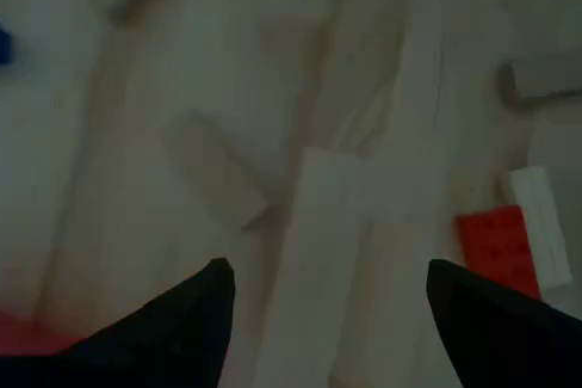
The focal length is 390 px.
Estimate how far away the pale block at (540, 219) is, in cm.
23.1
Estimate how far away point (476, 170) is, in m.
0.246
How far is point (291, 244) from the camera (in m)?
0.241
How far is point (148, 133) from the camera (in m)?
0.243
